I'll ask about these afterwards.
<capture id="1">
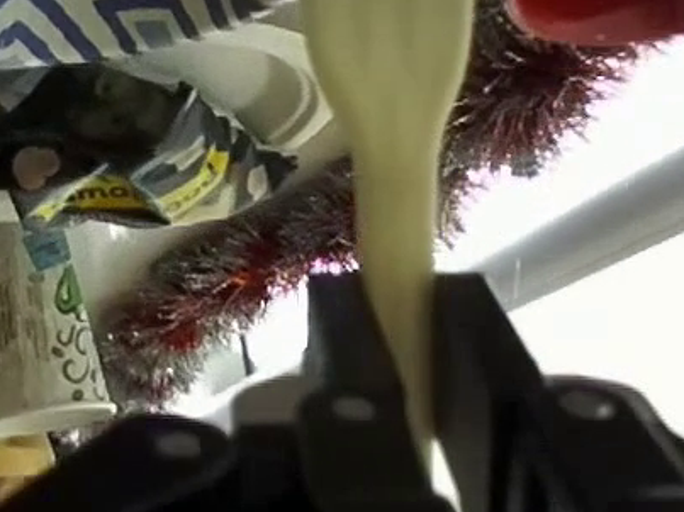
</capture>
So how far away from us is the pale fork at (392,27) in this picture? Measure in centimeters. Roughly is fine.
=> Around 17 cm
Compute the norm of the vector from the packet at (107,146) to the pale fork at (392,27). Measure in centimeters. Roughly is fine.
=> Around 28 cm
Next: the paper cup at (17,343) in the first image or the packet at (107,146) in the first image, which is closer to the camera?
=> The packet
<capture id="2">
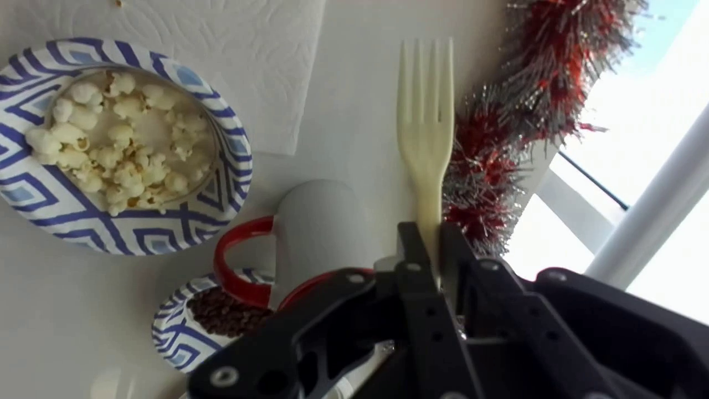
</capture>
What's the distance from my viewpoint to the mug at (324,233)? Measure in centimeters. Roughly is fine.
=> Around 26 cm
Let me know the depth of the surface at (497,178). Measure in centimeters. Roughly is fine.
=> Around 32 cm
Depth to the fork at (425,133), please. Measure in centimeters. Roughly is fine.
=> Around 17 cm
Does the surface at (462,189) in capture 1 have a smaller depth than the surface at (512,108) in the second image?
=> No
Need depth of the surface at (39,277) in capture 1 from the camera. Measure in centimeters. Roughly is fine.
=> Around 64 cm
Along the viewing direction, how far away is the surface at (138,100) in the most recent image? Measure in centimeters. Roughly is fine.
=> Around 25 cm
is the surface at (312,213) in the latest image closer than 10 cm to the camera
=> No
